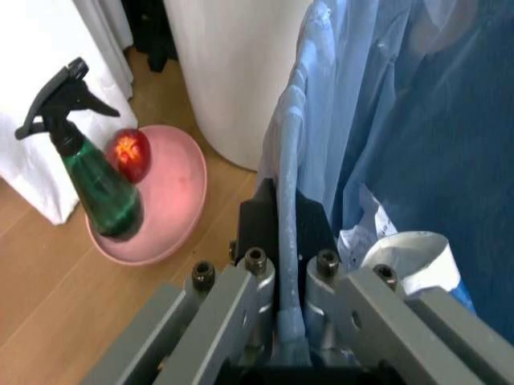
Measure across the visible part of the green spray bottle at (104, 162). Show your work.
Physical size ~ 19.9 cm
Endpoints: (41, 89), (142, 207)
Size in the image = sqrt((142 - 41)**2 + (207 - 89)**2) = 155 px
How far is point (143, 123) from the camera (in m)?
0.53
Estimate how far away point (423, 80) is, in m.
0.19
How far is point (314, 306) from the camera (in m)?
0.09
